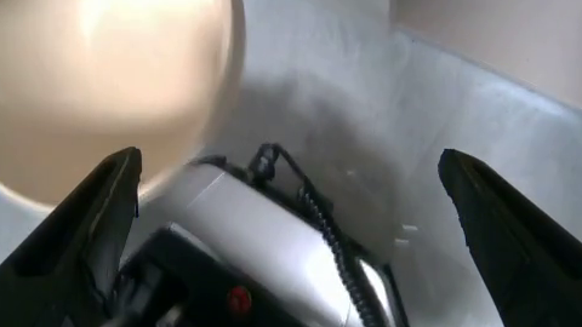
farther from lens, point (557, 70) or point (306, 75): Point (306, 75)
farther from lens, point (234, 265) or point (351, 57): Point (351, 57)
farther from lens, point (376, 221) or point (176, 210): Point (376, 221)
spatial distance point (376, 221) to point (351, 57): 263mm
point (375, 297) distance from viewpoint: 380mm
